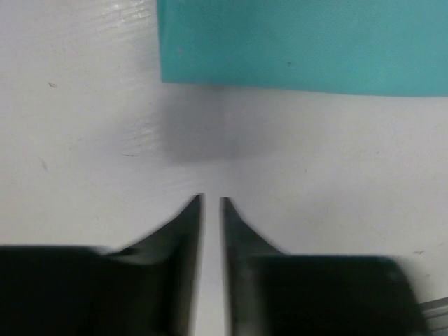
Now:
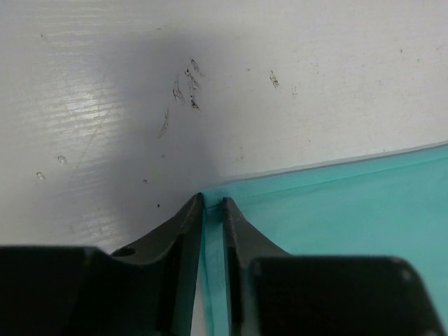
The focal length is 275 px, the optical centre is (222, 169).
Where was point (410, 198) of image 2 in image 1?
out of view
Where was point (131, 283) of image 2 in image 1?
on the gripper
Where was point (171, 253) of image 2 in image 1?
on the gripper
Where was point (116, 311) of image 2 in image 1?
on the gripper
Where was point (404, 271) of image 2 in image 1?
on the gripper
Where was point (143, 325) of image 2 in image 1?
on the gripper
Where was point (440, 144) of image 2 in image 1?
out of view
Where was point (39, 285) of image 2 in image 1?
on the gripper
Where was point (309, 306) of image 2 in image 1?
on the gripper
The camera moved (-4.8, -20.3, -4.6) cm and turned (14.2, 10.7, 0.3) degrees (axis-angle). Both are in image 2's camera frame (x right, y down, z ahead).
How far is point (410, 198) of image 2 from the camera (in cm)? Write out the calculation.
Same point in image 1: out of view, so can't triangulate
Estimated depth ≈ 20.3 cm
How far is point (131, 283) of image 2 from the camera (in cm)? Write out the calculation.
Same point in image 1: it moves with the camera, so can't triangulate
Estimated depth ≈ 4.8 cm
